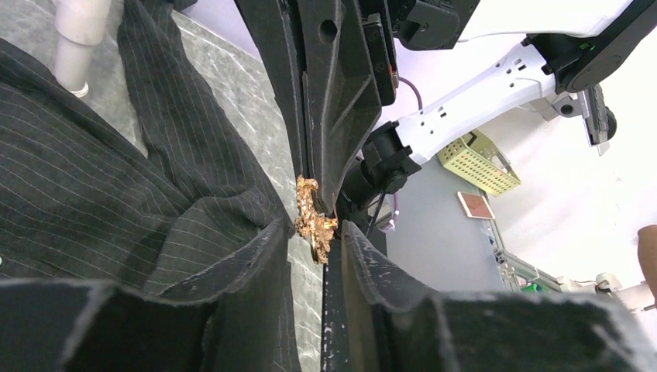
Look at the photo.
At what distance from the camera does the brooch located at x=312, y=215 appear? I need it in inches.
5.4
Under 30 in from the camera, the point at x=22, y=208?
Yes
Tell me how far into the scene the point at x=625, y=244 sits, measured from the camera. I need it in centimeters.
143.9
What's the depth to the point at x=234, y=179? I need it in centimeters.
42.3
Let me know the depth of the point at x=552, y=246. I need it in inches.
60.1
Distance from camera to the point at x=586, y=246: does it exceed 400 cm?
No
